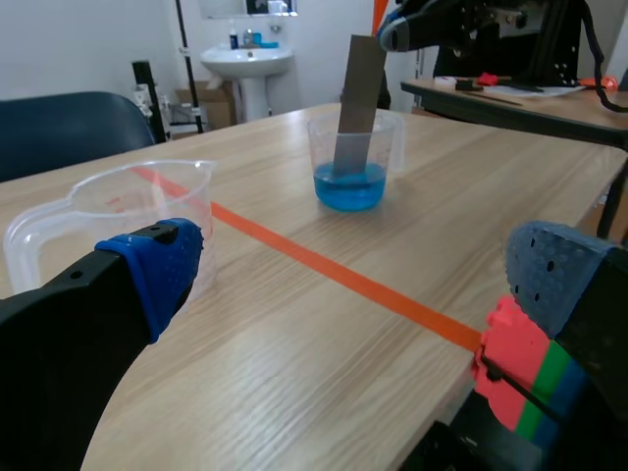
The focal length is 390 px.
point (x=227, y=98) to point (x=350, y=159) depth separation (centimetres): 216.1
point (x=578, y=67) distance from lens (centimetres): 109.2
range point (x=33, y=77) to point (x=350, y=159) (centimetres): 206.2
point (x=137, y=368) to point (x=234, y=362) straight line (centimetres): 5.8
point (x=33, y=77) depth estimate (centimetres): 177.4
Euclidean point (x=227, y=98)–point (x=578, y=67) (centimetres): 202.1
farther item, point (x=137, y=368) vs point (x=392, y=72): point (x=392, y=72)
